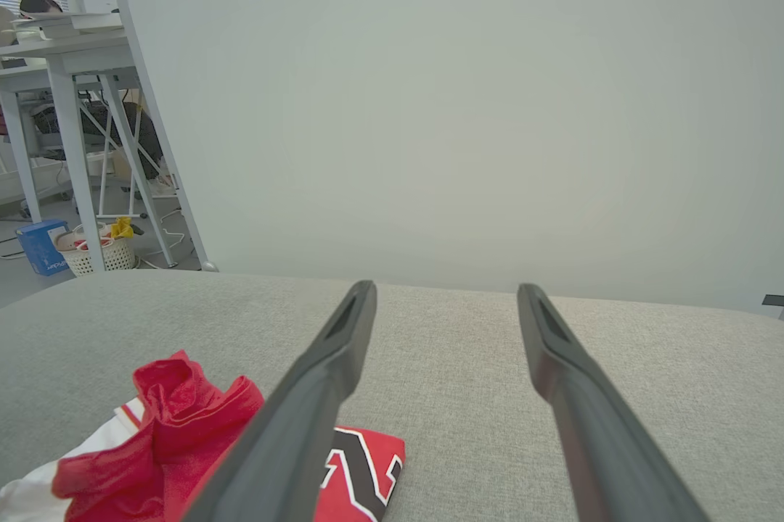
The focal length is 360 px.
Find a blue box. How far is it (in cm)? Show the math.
Position in the image: (36, 234)
Opposite edges: (39, 222), (53, 273)
Size in the image = √((53 − 39)² + (273 − 222)²) = 53 px
True size ≈ 21.7 cm
Depth = focal length × true size ÷ size in the image = 360 × 21.7 ÷ 53 = 147.4 cm
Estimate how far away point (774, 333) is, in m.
0.39
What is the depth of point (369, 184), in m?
0.66
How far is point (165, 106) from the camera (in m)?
0.71
